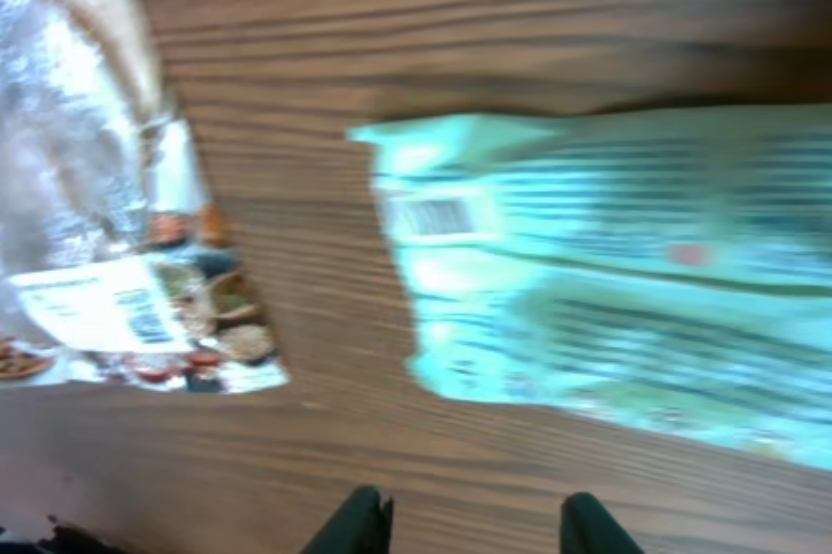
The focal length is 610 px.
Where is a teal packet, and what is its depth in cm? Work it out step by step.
Location: (675, 265)
Edges: (694, 109), (694, 438)
Span in pixels = 438 - 109 = 329 px
Actual span: about 6.9 cm
Depth = focal length * actual span / span in pixels = 610 * 6.9 / 329 = 12.8 cm
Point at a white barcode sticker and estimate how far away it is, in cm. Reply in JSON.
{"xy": [100, 303], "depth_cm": 20.9}
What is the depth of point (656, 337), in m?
0.129
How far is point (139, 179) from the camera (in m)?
0.191
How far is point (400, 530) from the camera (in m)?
0.264
